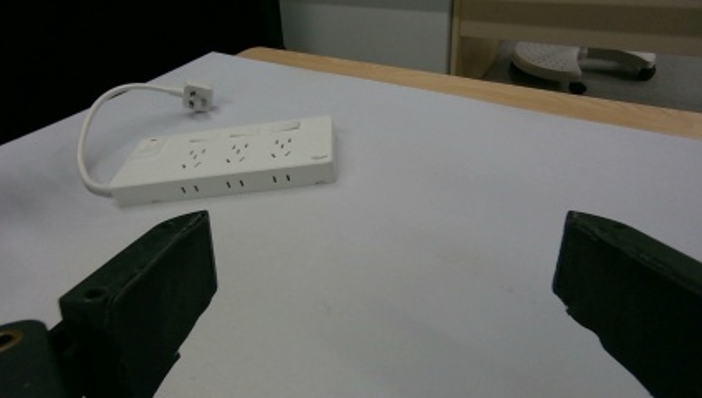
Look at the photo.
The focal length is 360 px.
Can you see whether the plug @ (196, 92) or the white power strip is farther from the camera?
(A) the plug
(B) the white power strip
(A)
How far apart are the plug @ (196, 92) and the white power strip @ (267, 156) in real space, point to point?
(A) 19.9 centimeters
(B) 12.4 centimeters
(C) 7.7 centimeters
(A)
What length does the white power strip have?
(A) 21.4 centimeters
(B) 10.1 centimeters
(A)
